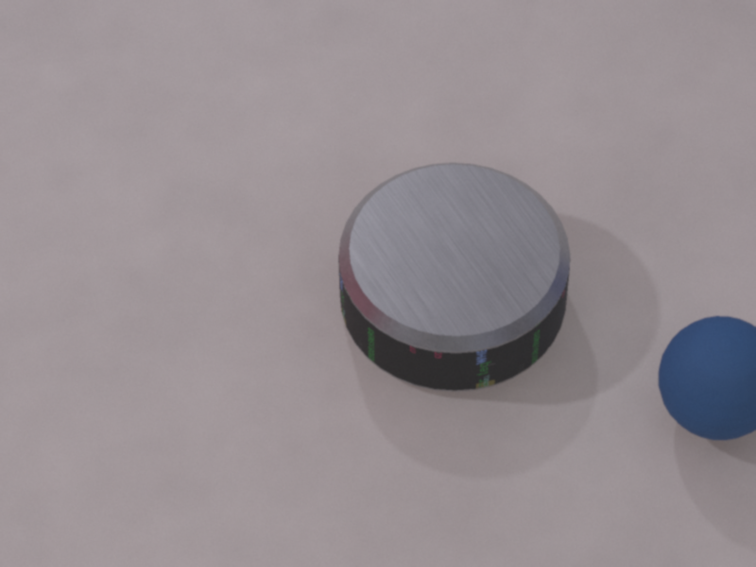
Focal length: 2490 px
- The can at pixel (454, 276) from the ball at pixel (712, 378), distance? Roughly is fine. Say it as you would aloud.
- ten centimetres
- From the camera, how far is the ball at pixel (712, 378)? Roughly is fine. Say it as you would aloud.
- eighty-seven centimetres
- Along the viewing direction, how far away is the spot at pixel (438, 177)? Roughly is fine. Say it as you would aloud.
- ninety-three centimetres
